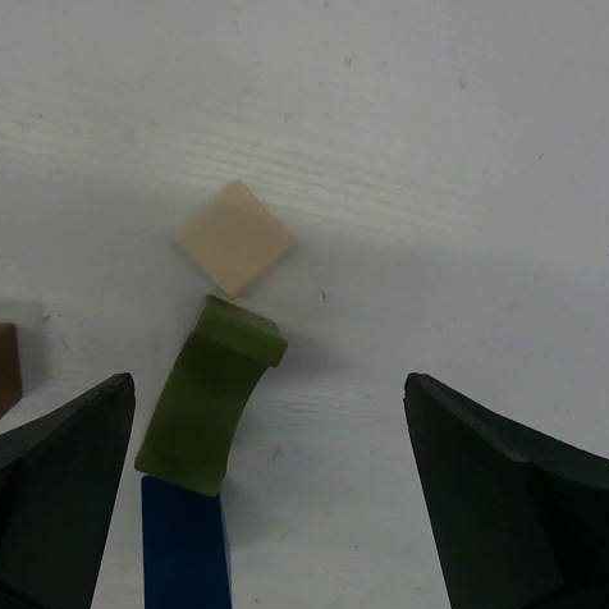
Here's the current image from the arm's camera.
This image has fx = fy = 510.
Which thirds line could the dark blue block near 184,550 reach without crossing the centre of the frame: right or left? left
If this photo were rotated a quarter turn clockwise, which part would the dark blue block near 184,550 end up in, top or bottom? top
